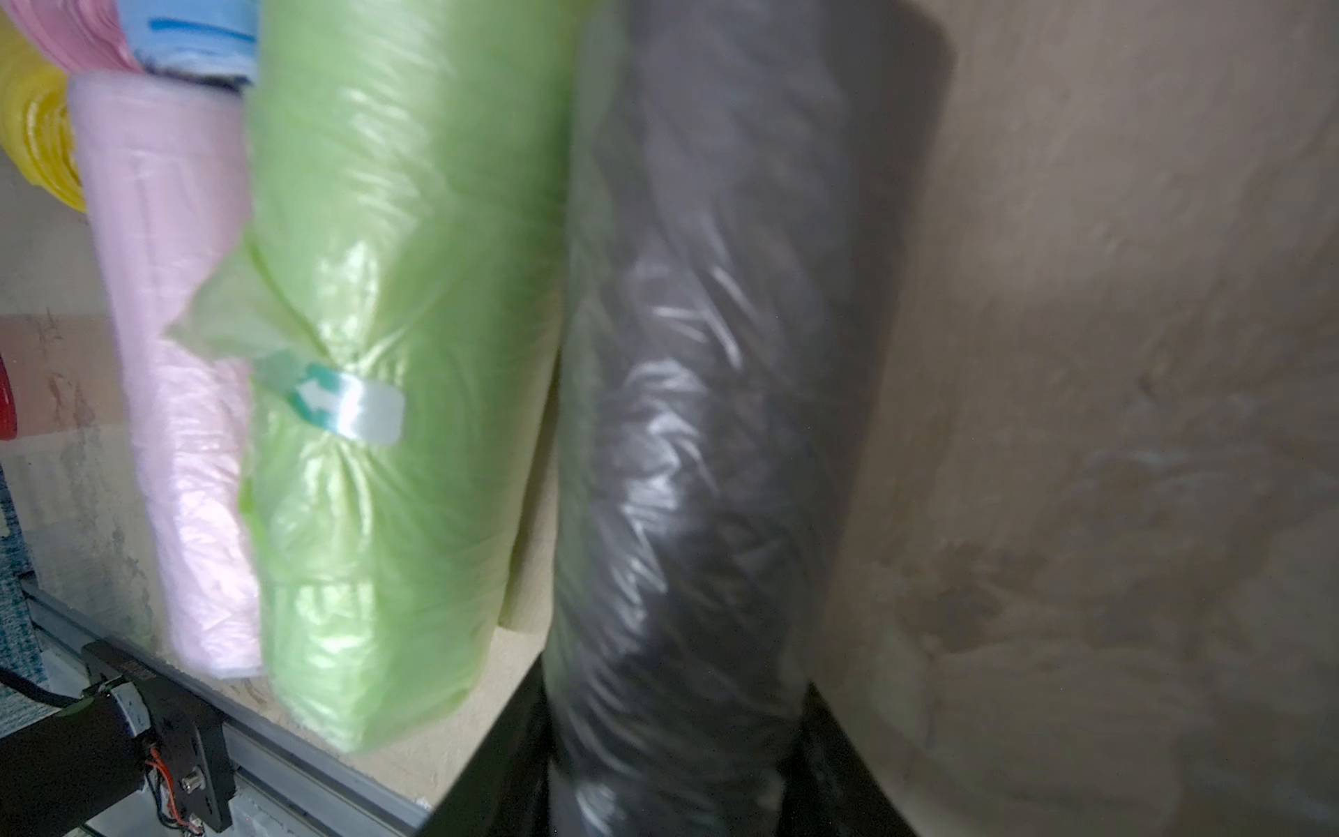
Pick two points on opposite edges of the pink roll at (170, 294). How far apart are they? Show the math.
Physical size ≈ 13.0 cm
Endpoints: (153, 77), (202, 672)
Apparent size = √((202 − 153)² + (672 − 77)²) = 597 px
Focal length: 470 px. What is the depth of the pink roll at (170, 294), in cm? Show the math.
Distance from the camera = focal length × physical size / apparent size = 470 × 13.0 / 597 = 10.2 cm
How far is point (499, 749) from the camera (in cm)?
6.9
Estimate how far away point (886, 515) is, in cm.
8.4
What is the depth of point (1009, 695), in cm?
7.9
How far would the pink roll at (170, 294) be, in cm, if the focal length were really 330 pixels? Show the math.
Distance from the camera = focal length × physical size / apparent size = 330 × 13.0 / 597 = 7.2 cm
